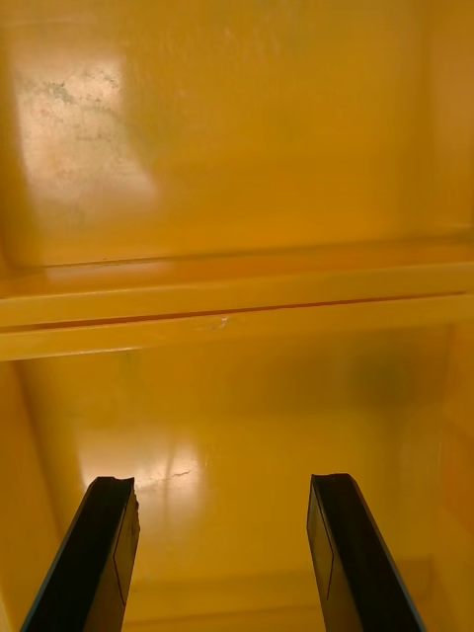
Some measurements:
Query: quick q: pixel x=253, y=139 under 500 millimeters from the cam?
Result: yes
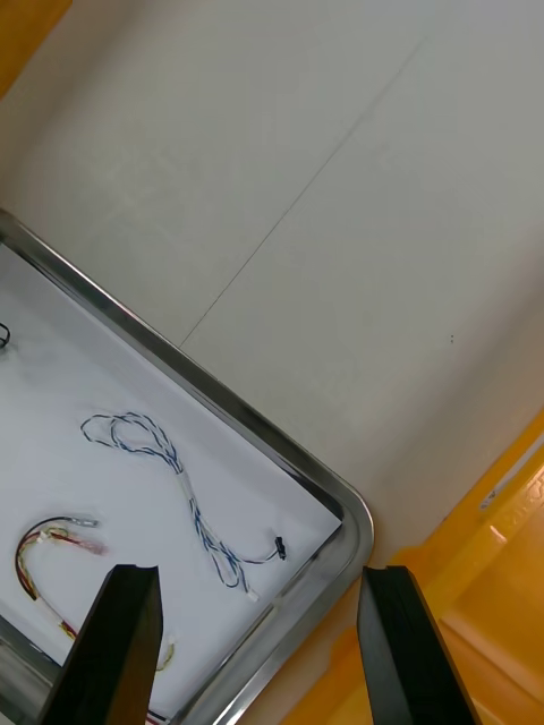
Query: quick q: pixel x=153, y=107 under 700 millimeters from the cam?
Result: yes
